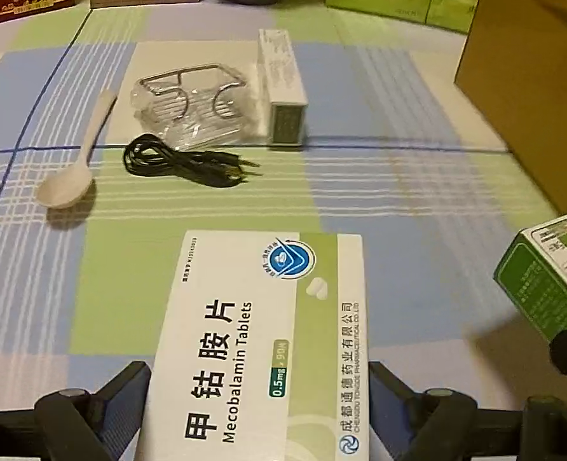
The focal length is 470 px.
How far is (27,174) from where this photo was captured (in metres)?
0.303

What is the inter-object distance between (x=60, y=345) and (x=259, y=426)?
0.141 metres

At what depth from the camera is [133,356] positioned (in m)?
0.223

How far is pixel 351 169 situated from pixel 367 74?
5.96 inches

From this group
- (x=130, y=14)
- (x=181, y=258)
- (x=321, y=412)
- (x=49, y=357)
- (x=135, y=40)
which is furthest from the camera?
(x=130, y=14)

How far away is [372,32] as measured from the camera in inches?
20.53

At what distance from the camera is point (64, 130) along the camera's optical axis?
1.116 ft

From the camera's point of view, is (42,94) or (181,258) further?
(42,94)

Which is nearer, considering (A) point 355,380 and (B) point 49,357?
(A) point 355,380

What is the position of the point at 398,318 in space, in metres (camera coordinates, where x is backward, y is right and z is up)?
(-0.258, 0.065, -0.049)

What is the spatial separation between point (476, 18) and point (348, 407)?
16.02 inches

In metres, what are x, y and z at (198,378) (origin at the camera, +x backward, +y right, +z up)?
(-0.140, -0.026, -0.045)

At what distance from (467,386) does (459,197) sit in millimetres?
156

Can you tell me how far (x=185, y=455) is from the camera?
4.84 inches

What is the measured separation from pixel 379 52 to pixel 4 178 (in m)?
0.389

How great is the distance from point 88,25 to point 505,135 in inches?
17.65

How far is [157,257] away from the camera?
0.883 ft

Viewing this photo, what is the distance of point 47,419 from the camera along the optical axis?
0.079 m

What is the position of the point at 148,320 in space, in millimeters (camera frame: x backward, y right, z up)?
(-238, -70, -47)

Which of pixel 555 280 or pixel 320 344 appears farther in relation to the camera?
pixel 555 280

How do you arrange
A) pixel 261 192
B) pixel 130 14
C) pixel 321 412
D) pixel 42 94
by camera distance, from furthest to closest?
pixel 130 14, pixel 42 94, pixel 261 192, pixel 321 412

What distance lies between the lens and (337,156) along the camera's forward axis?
35.2 cm

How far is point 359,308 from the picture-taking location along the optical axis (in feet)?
0.511
